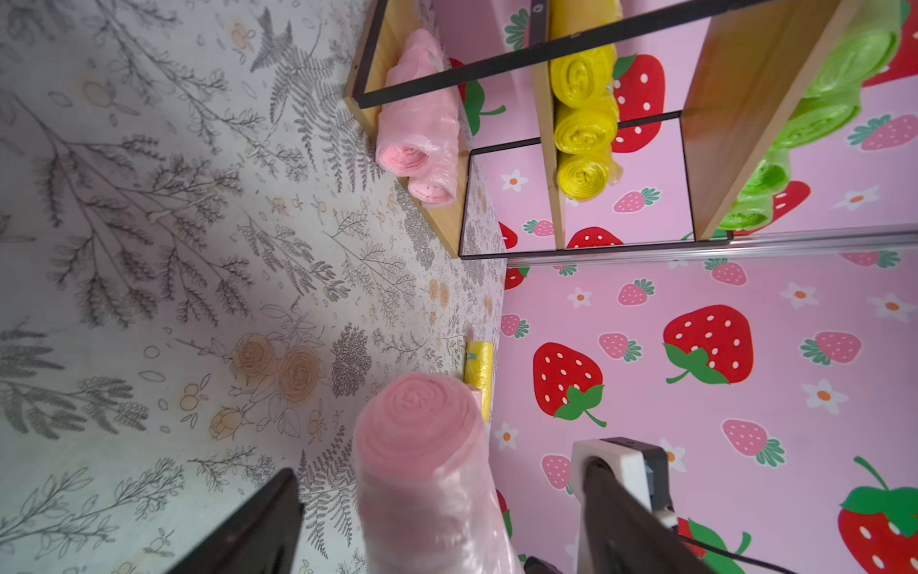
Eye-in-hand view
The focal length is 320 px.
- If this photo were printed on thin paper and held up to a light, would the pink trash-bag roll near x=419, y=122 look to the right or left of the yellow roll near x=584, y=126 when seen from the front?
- Left
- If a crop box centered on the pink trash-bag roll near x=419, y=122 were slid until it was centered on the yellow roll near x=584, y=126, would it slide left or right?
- Right
